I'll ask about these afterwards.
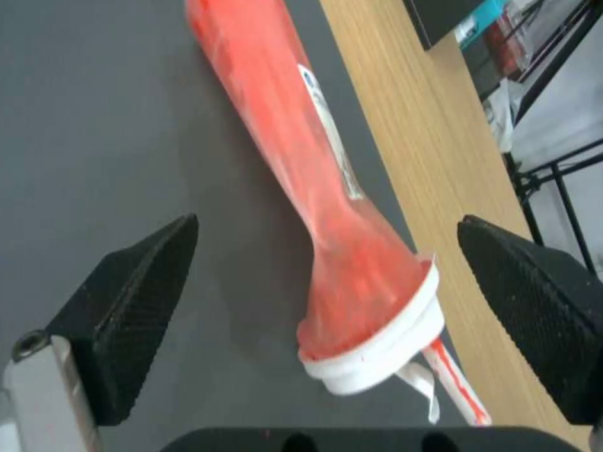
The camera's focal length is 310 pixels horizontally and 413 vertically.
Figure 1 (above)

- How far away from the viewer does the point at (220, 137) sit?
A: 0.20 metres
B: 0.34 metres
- A
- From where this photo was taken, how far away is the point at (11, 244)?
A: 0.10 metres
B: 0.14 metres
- B
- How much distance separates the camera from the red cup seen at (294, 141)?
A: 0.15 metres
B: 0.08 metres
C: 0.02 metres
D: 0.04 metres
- A
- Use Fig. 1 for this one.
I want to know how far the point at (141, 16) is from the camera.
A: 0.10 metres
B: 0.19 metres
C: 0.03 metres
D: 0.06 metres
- B
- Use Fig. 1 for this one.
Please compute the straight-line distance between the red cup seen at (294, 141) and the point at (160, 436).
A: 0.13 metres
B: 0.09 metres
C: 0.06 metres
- A
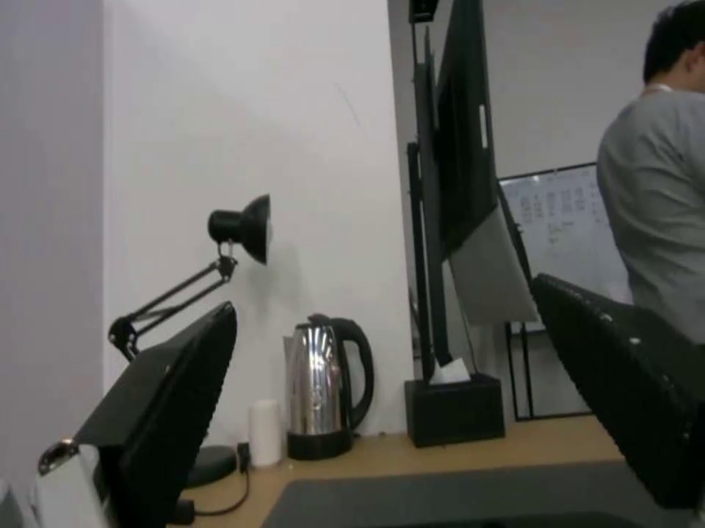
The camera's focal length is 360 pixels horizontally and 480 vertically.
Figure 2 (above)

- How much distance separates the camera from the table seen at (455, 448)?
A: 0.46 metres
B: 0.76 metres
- B
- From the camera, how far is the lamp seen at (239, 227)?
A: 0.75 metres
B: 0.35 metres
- A
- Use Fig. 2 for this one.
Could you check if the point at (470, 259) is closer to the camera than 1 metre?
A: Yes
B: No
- B
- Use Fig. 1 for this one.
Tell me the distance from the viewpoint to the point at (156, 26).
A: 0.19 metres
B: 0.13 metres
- A
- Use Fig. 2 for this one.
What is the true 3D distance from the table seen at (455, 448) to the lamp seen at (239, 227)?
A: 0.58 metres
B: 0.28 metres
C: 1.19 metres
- A
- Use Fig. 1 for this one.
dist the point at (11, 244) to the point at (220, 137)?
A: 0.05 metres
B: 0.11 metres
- B
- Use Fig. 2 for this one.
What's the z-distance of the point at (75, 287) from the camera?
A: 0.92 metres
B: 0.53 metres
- A
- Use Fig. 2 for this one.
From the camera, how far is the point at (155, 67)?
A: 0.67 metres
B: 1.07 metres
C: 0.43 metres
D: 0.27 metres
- B
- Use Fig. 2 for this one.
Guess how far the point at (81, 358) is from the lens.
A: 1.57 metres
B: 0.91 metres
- B
